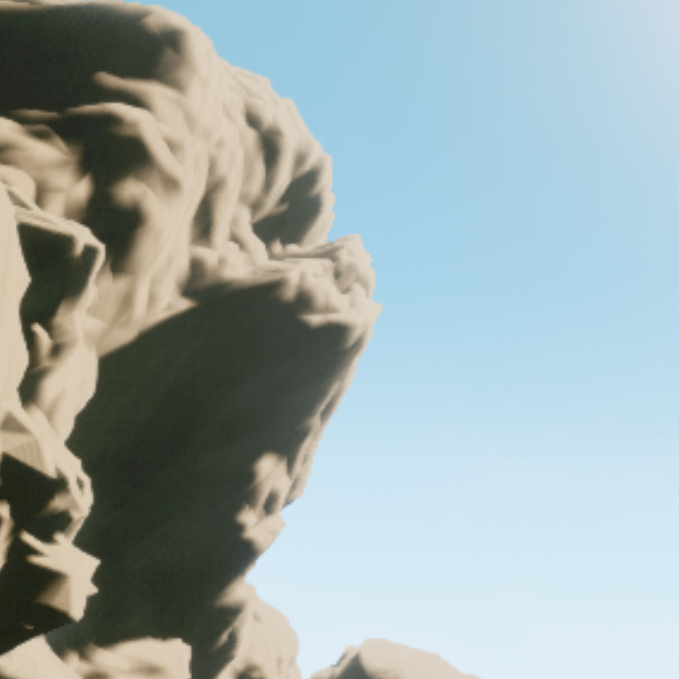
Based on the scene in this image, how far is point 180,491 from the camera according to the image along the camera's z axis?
1481 inches

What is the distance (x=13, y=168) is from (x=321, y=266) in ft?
56.4

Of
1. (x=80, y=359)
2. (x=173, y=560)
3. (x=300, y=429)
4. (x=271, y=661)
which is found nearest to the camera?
(x=80, y=359)

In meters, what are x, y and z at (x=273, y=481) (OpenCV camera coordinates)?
(-3.32, 7.95, 43.01)

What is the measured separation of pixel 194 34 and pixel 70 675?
82.6 ft

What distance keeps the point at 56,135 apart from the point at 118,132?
2375 mm

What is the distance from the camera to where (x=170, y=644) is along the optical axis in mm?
37465

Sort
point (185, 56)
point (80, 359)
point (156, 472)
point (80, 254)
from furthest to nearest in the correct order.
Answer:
point (156, 472)
point (185, 56)
point (80, 359)
point (80, 254)

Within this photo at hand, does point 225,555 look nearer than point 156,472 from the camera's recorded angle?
No

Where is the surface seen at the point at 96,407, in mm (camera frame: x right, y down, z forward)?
(-9277, 2819, 32296)

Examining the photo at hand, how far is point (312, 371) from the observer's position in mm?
40426

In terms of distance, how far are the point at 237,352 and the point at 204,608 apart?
14.5 meters

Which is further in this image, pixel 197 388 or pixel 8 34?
pixel 197 388

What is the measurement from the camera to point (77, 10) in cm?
3080

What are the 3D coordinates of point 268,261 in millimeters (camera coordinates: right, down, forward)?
(-3199, -3770, 39730)

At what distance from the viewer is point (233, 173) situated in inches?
1405

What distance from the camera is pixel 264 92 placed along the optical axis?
1560 inches

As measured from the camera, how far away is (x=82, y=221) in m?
27.1

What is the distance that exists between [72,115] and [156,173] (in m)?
3.11

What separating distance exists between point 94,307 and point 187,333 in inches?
264

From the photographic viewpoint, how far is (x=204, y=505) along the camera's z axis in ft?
129

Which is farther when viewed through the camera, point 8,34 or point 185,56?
point 185,56

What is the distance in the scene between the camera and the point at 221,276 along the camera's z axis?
3569cm
